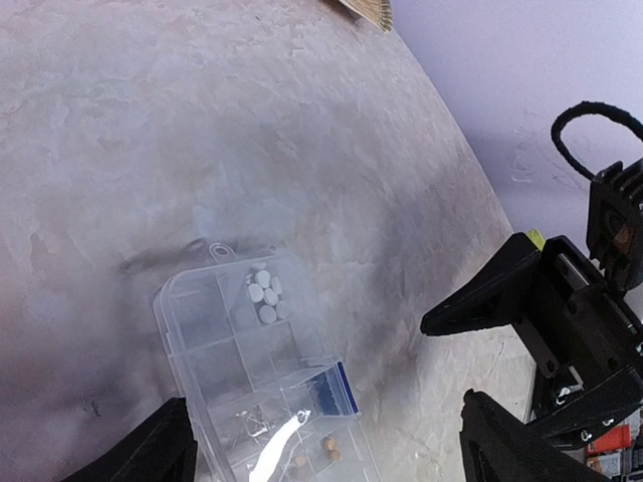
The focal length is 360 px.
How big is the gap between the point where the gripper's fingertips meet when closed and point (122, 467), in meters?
0.058

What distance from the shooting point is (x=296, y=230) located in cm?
18.8

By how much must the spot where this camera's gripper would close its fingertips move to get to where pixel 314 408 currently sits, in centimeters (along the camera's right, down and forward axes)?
(-0.5, 2.8, 6.1)

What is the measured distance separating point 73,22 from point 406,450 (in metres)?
0.305

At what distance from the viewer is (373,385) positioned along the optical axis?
0.186m

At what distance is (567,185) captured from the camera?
1.639 feet

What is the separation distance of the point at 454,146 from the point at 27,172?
454 millimetres

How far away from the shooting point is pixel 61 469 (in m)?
0.076

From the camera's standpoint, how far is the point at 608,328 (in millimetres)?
130

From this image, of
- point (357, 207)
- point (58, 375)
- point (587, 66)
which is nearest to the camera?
point (58, 375)

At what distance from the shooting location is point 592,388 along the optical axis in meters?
0.113

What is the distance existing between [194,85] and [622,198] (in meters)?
0.205

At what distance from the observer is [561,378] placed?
380 mm

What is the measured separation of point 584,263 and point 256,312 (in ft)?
0.581

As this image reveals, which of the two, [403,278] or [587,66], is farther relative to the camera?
[587,66]

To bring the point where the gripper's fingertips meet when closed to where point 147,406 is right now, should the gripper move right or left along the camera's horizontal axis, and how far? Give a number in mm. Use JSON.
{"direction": "left", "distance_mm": 63}

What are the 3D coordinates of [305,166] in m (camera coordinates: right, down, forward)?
(-0.010, -0.046, 0.212)

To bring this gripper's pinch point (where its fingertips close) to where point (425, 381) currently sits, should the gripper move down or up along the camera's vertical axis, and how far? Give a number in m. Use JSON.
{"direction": "down", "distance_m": 0.043}

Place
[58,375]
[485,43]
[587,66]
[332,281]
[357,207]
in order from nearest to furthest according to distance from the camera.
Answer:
[58,375] → [332,281] → [357,207] → [587,66] → [485,43]

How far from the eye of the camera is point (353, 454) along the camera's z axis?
15.9 centimetres

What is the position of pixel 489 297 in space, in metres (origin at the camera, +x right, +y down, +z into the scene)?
(0.094, 0.032, 0.183)

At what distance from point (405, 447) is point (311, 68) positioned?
27.9cm

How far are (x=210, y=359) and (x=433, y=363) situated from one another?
164mm

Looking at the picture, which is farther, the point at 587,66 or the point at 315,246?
the point at 587,66

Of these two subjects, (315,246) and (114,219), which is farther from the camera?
(315,246)

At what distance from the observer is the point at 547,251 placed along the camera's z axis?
0.599ft

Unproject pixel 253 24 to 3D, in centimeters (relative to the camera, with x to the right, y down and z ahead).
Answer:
(-5.2, -16.4, 23.0)
